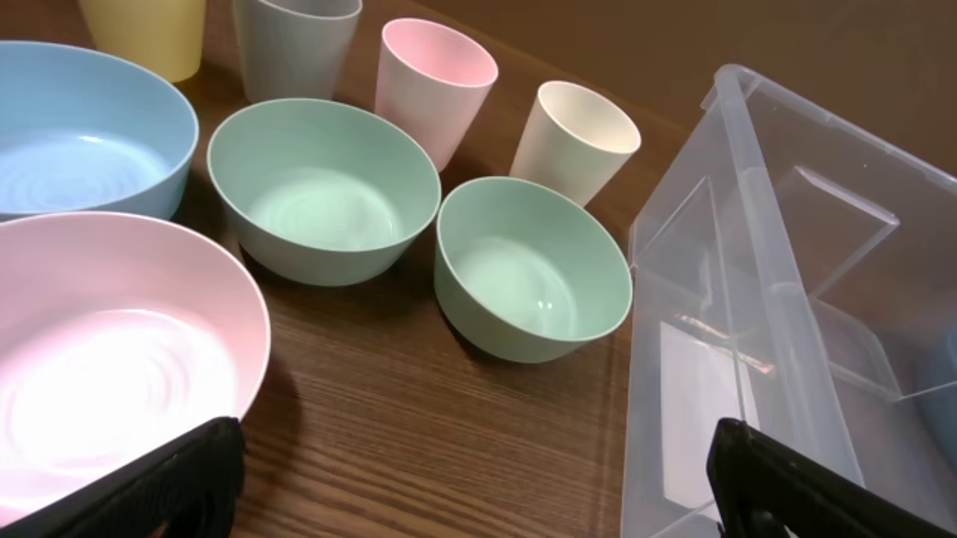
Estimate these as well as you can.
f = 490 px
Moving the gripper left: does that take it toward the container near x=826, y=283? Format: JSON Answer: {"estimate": false}
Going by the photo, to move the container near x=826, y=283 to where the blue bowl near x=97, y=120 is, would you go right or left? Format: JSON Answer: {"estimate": "left"}
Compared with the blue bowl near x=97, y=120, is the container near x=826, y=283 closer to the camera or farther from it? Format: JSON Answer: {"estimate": "farther"}
